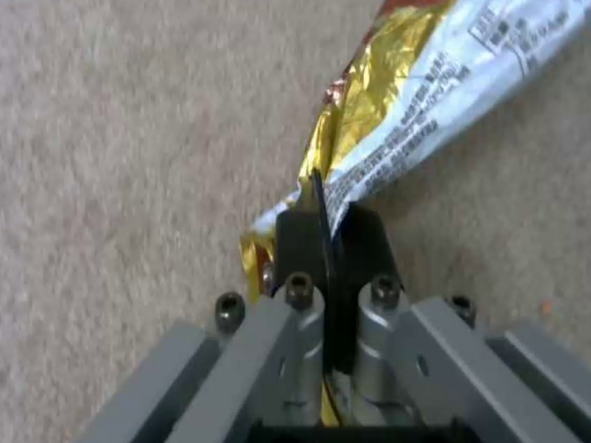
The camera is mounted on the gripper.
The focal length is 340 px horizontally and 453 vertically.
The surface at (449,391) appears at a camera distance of 7.1 centimetres.
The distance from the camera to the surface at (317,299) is 9.6 centimetres.
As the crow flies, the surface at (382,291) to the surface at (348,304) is 1.1 centimetres.
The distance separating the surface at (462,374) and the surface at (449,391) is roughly 0.6 centimetres.
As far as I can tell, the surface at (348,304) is 10.0 centimetres from the camera.
